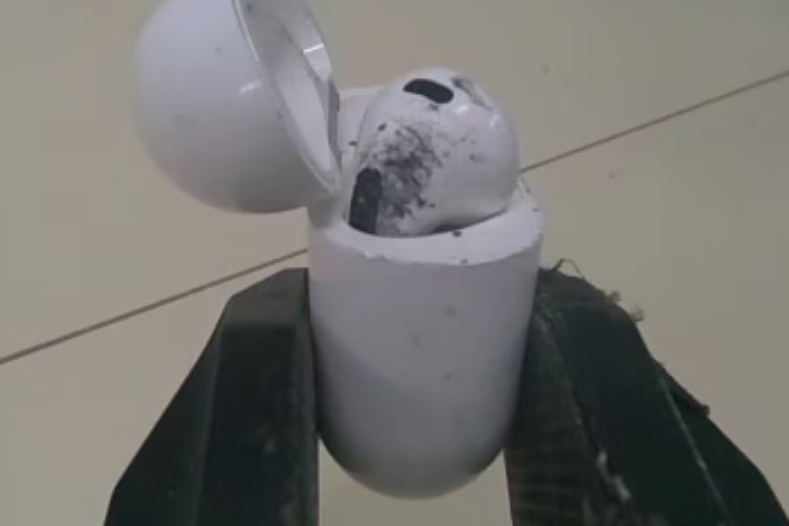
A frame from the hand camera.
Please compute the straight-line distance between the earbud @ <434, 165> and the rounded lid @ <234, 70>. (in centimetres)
About 1.7 centimetres.
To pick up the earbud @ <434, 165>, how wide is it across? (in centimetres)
About 1.4 centimetres.
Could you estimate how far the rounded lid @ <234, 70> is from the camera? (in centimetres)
About 6.6 centimetres.
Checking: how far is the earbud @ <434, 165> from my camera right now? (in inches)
About 2.8 inches.
